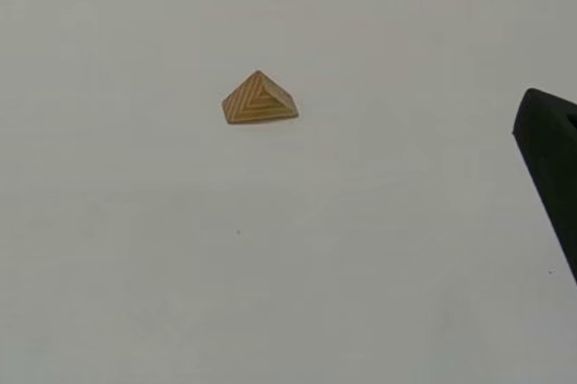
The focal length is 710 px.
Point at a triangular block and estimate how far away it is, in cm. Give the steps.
Position in the image: (260, 103)
Edge pixels: (224, 100), (288, 92)
Size in pixels = sqrt((288 - 224)**2 + (100 - 92)**2) = 64 px
True size ~ 4.2 cm
Distance from the camera = focal length * true size / size in pixels = 710 * 4.2 / 64 = 46.6 cm
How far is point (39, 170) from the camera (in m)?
0.431
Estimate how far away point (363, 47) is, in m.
0.528
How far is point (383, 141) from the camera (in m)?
0.444
